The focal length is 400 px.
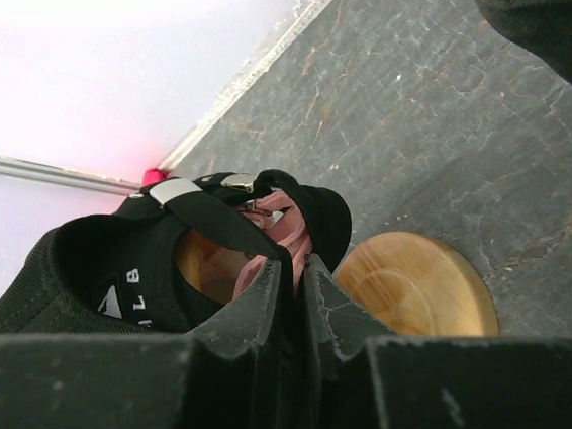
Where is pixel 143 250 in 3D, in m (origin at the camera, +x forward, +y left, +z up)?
(0.154, 0.055, -0.014)

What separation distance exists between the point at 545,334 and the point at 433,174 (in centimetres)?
14.0

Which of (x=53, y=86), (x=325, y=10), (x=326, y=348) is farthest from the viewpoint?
(x=53, y=86)

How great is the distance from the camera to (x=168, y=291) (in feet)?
0.470

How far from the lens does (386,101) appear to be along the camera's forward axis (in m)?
0.371

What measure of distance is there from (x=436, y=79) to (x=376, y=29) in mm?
107

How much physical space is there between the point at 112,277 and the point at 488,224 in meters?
0.241

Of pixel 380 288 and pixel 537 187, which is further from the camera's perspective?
pixel 380 288

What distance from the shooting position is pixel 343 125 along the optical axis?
417 mm

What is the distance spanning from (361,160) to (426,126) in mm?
77

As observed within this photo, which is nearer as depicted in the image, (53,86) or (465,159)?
(465,159)

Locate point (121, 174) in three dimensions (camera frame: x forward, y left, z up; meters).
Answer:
(0.954, 0.391, 0.095)

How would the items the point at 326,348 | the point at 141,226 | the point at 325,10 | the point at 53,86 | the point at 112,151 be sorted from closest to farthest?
the point at 326,348
the point at 141,226
the point at 325,10
the point at 53,86
the point at 112,151

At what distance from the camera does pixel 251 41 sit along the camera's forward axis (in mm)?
539

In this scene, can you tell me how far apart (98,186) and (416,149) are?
2.760 feet

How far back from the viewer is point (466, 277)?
25.7cm

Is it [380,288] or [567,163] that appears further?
[380,288]

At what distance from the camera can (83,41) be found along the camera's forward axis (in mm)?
539

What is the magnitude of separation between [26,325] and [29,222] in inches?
34.61

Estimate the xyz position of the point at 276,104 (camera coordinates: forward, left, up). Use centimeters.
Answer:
(54.1, 1.3, 14.9)

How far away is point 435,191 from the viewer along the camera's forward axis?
1.019 ft

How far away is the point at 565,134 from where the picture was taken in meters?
0.239

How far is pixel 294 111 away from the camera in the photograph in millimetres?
500
